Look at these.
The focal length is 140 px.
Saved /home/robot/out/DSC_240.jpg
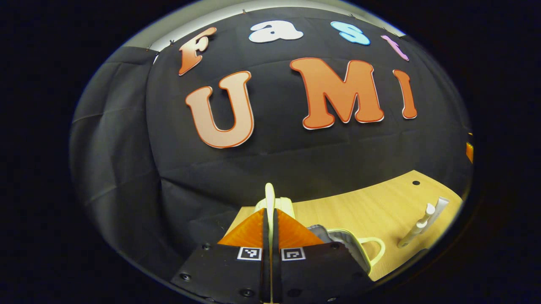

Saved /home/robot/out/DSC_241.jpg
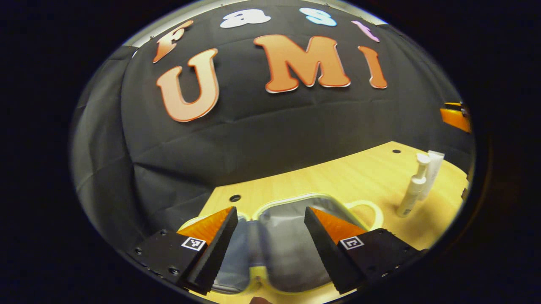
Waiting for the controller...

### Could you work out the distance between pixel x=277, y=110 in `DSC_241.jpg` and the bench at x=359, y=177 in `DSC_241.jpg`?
About 445 mm apart.

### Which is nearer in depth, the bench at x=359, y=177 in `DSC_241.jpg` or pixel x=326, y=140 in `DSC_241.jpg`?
Should be the bench at x=359, y=177 in `DSC_241.jpg`.

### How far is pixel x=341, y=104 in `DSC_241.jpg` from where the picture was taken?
About 482 mm from the camera.

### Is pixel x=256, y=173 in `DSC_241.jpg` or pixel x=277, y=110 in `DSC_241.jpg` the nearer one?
That would be pixel x=277, y=110 in `DSC_241.jpg`.

